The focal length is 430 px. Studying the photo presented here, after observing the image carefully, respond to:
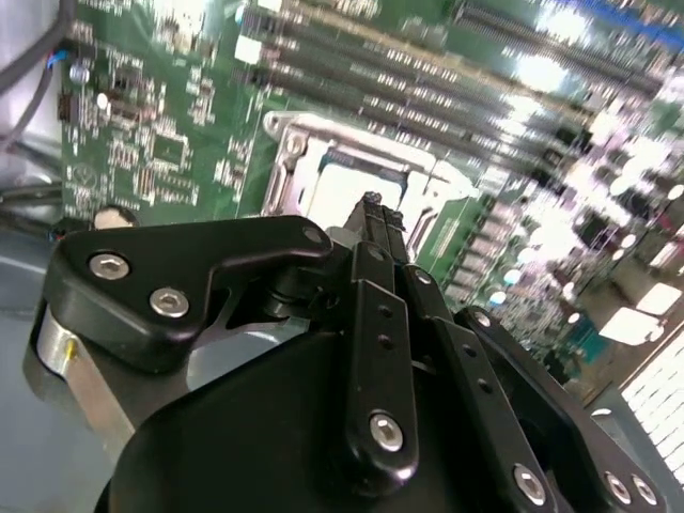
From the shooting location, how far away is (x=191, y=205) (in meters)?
0.218

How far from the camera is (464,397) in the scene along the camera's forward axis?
78 millimetres

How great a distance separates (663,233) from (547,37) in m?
0.111

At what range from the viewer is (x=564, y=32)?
168mm

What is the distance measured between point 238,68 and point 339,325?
0.122 metres

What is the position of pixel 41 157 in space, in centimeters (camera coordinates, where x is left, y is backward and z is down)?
(16.1, -22.5, -5.2)

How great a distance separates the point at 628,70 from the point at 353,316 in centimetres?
17.0

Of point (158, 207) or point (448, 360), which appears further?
point (158, 207)

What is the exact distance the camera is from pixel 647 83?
0.173 metres

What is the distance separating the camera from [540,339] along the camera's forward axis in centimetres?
25.2

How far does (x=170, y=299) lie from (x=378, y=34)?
14.6 centimetres

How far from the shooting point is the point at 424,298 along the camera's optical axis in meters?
0.113

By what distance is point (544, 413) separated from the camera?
95 mm

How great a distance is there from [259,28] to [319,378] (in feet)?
0.452

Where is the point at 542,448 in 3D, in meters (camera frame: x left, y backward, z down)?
(-0.044, -0.092, 0.043)

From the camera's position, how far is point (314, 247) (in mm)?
109

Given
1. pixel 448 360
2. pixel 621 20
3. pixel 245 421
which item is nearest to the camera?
pixel 245 421

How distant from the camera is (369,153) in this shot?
0.640ft

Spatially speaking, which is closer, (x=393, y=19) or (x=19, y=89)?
(x=393, y=19)

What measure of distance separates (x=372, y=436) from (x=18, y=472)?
0.536 feet

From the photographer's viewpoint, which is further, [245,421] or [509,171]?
[509,171]

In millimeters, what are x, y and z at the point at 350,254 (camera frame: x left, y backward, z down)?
(-3, -121, 0)

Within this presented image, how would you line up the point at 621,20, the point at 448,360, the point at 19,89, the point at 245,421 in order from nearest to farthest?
the point at 245,421 < the point at 448,360 < the point at 621,20 < the point at 19,89
